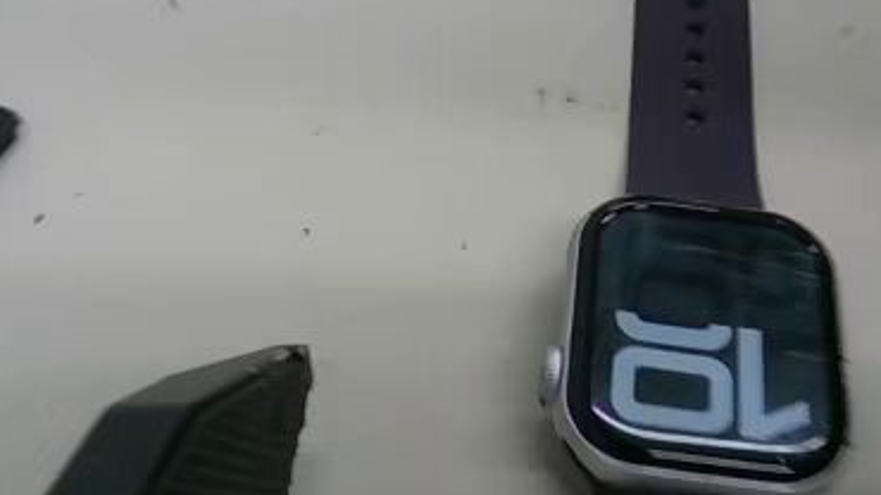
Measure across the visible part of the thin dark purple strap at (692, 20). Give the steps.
Real size ≈ 2.1 cm
Edge pixels: (636, 20), (748, 20)
Apparent size = 748 − 636 = 112 px
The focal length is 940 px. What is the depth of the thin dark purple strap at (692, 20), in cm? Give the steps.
Depth = focal length × real size ÷ apparent size = 940 × 2.1 ÷ 112 = 17.6 cm
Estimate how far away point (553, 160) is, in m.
0.154
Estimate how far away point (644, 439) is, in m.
0.108
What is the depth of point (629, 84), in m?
0.166
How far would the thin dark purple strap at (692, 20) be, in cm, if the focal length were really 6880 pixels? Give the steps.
Depth = focal length × real size ÷ apparent size = 6880 × 2.1 ÷ 112 = 129.0 cm
